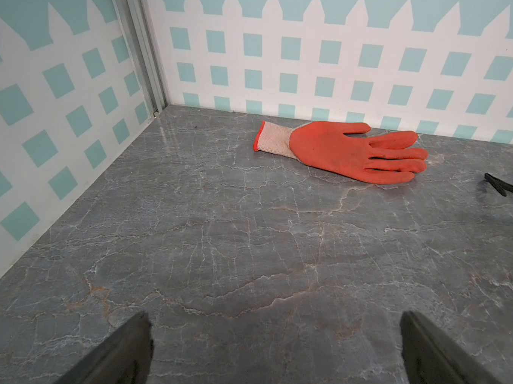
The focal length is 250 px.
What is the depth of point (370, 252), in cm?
24.5
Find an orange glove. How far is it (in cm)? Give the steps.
Position in the image: (318, 142)
Edge pixels: (257, 134), (425, 163)
Apparent span = √((425 - 257)² + (163 - 134)²) = 170 px
Physical span ≈ 21.9 cm
Distance = focal length × physical span / apparent span = 250 × 21.9 / 170 = 32.2 cm
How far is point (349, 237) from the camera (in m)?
0.257
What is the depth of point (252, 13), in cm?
37.4
